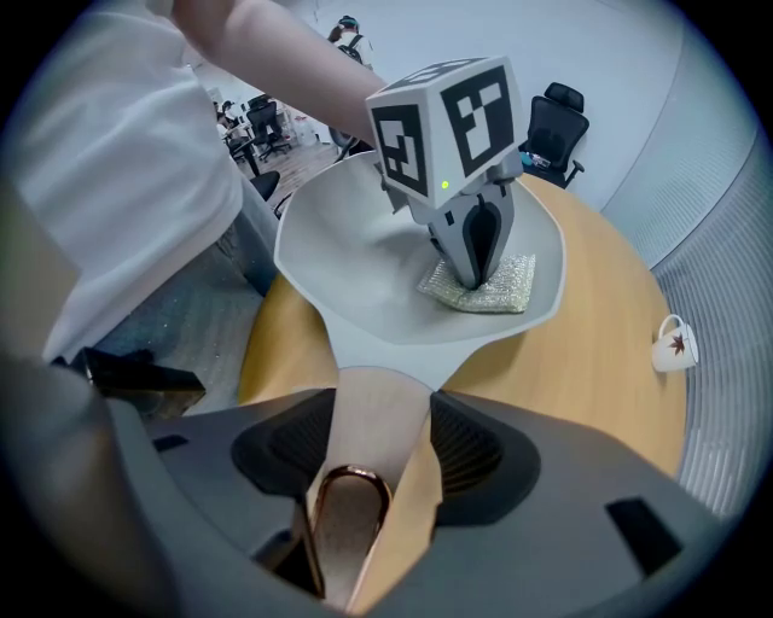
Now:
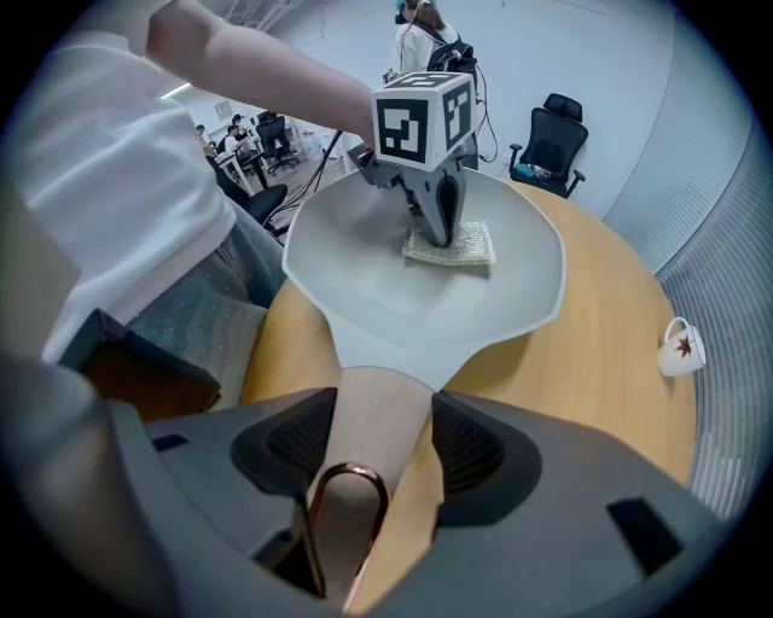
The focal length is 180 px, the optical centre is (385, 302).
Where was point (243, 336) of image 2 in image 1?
[238, 331]
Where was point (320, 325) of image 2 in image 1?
[315, 320]
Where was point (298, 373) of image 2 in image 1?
[294, 367]
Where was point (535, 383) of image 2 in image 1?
[529, 377]
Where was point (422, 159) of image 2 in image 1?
moved
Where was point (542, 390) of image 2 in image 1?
[536, 385]
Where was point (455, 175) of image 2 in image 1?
moved
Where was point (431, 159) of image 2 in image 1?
moved
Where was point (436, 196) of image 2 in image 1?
moved
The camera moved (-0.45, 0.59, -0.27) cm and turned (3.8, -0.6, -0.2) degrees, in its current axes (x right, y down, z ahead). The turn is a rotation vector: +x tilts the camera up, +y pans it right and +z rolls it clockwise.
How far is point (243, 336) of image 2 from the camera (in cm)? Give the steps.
Same point in image 1: (238, 331)
Lens distortion: too large to triangulate
Estimated depth ≈ 19.6 cm
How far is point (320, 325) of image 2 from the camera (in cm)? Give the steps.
Same point in image 1: (315, 320)
Lens distortion: small
Without the rotation = (315, 320) rotated by (-3.8, 0.6, 0.2) degrees = (316, 332)
Shift in y = 332 − 325 = 7 px, too small to triangulate
Estimated depth ≈ 22.9 cm
